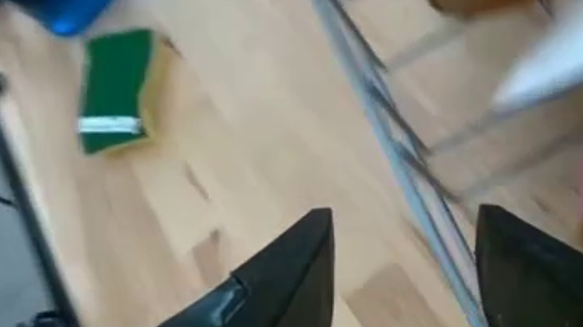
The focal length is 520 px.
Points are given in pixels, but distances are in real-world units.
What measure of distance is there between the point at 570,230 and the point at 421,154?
0.348 ft

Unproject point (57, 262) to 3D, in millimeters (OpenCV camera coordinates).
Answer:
(-191, 81, 465)

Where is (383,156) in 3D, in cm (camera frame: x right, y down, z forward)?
(6.5, -0.5, 36.4)

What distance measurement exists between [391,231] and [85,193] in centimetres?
27.1

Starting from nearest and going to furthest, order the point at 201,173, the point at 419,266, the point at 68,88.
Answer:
the point at 419,266, the point at 201,173, the point at 68,88

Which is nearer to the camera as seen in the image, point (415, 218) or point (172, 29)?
point (415, 218)

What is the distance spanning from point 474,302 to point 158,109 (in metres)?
0.302

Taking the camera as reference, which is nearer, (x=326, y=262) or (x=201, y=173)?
(x=326, y=262)

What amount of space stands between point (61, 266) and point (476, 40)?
37.5cm

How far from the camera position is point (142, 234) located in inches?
17.11

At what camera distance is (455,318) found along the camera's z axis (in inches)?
12.43

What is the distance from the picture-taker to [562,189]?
1.003 ft

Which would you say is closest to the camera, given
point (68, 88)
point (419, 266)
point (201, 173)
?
point (419, 266)

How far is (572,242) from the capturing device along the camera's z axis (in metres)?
0.296

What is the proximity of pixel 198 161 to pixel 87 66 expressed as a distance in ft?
0.496

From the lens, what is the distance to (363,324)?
340mm

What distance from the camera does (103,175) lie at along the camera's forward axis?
47.0 centimetres

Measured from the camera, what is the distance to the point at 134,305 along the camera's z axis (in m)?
0.420

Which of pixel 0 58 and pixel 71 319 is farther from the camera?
pixel 0 58

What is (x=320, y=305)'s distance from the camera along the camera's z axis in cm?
8.6

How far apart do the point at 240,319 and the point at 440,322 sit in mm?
284

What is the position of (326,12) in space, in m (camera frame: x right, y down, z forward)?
(0.029, -0.122, 0.415)

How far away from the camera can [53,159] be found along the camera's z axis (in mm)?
501
